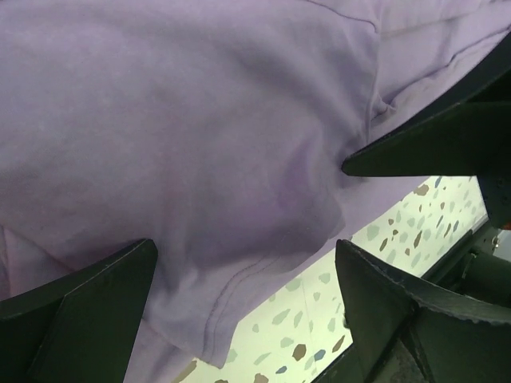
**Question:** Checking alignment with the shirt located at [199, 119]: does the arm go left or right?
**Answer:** Going by the photo, left.

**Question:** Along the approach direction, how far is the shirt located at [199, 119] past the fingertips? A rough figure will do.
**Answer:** Still 4 centimetres.

